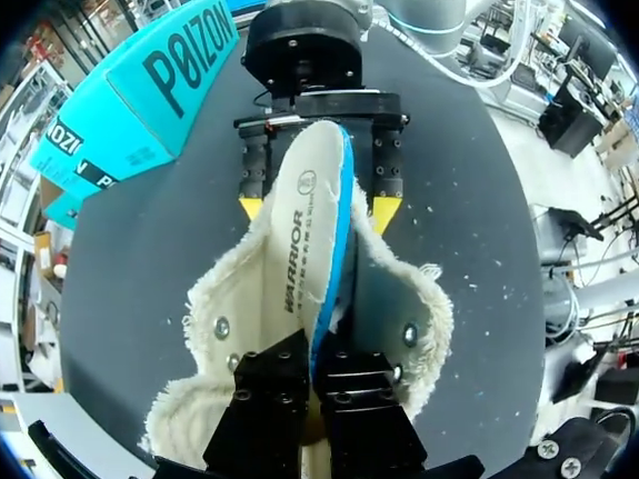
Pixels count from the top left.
(1) Pick the farther one: the spot at (206,109) or the spot at (260,145).
Solution: The spot at (206,109).
(2) Does the gap between the lens and the spot at (246,191) exceed 10 inches?
Solution: No.
(3) distance from camera to the spot at (136,285)?
Solution: 7.6 inches.
